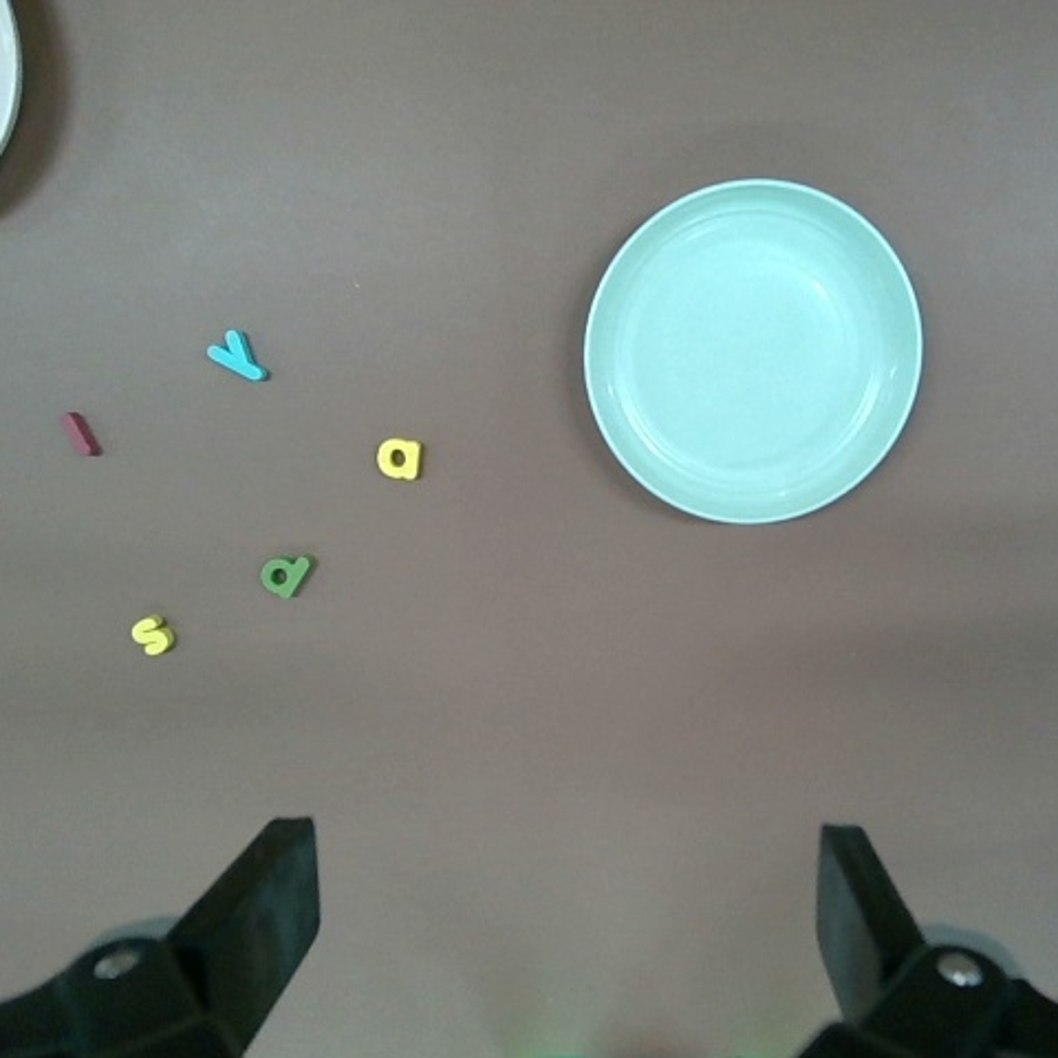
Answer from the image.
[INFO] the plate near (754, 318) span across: 0.197 m
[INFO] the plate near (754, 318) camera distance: 0.516 m
